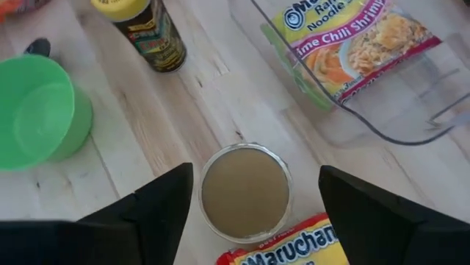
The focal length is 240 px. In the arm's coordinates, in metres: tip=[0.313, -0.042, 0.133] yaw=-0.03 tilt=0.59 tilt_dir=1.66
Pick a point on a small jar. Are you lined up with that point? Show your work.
Small jar: pixel (246, 193)
Where the gripper would land: (257, 178)
Gap right in the image ≈ -0.007 m
Gap up in the image ≈ -0.009 m
Image right, in the arm's axes = (cos(yaw), sin(yaw)) = (cos(-0.03), sin(-0.03)) = (1.000, -0.030)
Image up, in the arm's axes = (-sin(yaw), cos(yaw)) = (0.030, 1.000)
Move = gap right × image right + gap up × image up = -0.007 × (1.000, -0.030) + (-0.009) × (0.030, 1.000) = (-0.007, -0.009) m
Goal = tip + move = (0.313, -0.042) + (-0.007, -0.009) = (0.306, -0.051) m
Distance to move = √((-0.007)² + (-0.009)²) = 0.011 m
Lined up (within 0.02 m)? 0.011 < 0.02, so yes
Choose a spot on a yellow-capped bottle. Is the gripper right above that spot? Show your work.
Yellow-capped bottle: pixel (143, 33)
Where the gripper would land: (257, 178)
Gap right in the image ≈ -0.097 m
Gap up in the image ≈ 0.126 m
Image right, in the arm's axes = (cos(yaw), sin(yaw)) = (cos(-0.03), sin(-0.03)) = (1.000, -0.030)
Image up, in the arm's axes = (-sin(yaw), cos(yaw)) = (0.030, 1.000)
Move = gap right × image right + gap up × image up = -0.097 × (1.000, -0.030) + 0.126 × (0.030, 1.000) = (-0.093, 0.129) m
Goal = tip + move = (0.313, -0.042) + (-0.093, 0.129) = (0.220, 0.087) m
Distance to move = √((-0.093)² + 0.129²) = 0.159 m
Lined up (within 0.02 m)? 0.159 ≥ 0.02, so no
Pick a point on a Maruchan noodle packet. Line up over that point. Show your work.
Maruchan noodle packet: pixel (294, 246)
Where the gripper would land: (257, 178)
Gap right in the image ≈ 0.030 m
Gap up in the image ≈ -0.053 m
Image right, in the arm's axes = (cos(yaw), sin(yaw)) = (cos(-0.03), sin(-0.03)) = (1.000, -0.030)
Image up, in the arm's axes = (-sin(yaw), cos(yaw)) = (0.030, 1.000)
Move = gap right × image right + gap up × image up = 0.030 × (1.000, -0.030) + (-0.053) × (0.030, 1.000) = (0.028, -0.054) m
Goal = tip + move = (0.313, -0.042) + (0.028, -0.054) = (0.341, -0.096) m
Distance to move = √(0.028² + (-0.054)²) = 0.061 m
Lined up before moving (within 0.02 m)? 0.061 ≥ 0.02, so no
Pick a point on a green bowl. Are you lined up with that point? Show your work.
Green bowl: pixel (40, 110)
Where the gripper would land: (257, 178)
Gap right in the image ≈ -0.255 m
Gap up in the image ≈ 0.083 m
Image right, in the arm's axes = (cos(yaw), sin(yaw)) = (cos(-0.03), sin(-0.03)) = (1.000, -0.030)
Image up, in the arm's axes = (-sin(yaw), cos(yaw)) = (0.030, 1.000)
Move = gap right × image right + gap up × image up = -0.255 × (1.000, -0.030) + 0.083 × (0.030, 1.000) = (-0.253, 0.091) m
Goal = tip + move = (0.313, -0.042) + (-0.253, 0.091) = (0.060, 0.049) m
Distance to move = √((-0.253)² + 0.091²) = 0.269 m
Lined up (within 0.02 m)? 0.269 ≥ 0.02, so no
